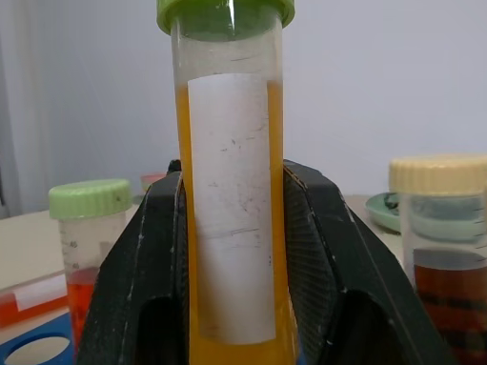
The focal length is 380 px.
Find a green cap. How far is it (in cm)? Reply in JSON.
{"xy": [95, 198], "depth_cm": 15.3}
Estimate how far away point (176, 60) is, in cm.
8.8
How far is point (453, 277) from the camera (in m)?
0.139
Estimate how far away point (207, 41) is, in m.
0.081
